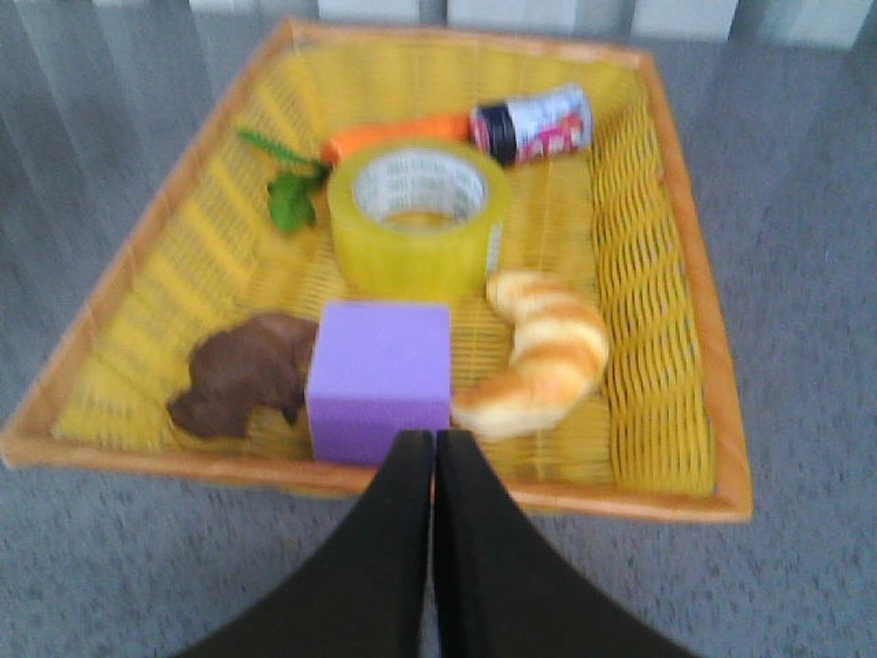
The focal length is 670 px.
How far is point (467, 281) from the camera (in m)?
0.40
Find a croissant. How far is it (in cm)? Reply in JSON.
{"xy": [558, 357], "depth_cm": 32.9}
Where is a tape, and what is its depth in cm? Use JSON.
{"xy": [418, 206], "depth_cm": 45.9}
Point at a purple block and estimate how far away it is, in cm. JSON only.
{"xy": [378, 383], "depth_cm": 28.3}
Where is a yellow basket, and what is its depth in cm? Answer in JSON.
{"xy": [652, 448], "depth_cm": 30.5}
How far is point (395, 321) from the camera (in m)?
0.31
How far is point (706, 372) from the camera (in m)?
0.30
